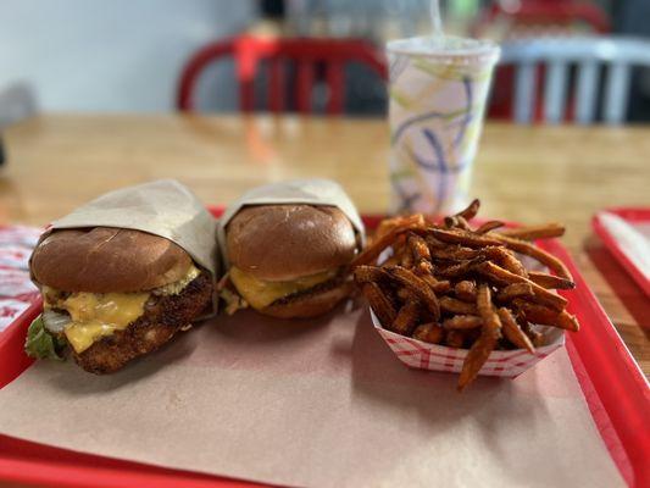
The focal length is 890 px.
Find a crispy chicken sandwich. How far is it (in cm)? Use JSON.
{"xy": [114, 295], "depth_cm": 58.5}
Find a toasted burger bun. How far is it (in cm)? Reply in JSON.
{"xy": [107, 260], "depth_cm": 57.3}
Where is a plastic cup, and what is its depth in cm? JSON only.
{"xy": [435, 120], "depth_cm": 73.5}
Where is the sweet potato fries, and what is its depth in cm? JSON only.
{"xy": [465, 283], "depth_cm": 56.1}
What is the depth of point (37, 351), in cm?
59.0
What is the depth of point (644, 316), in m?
0.642
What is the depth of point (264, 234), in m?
0.625
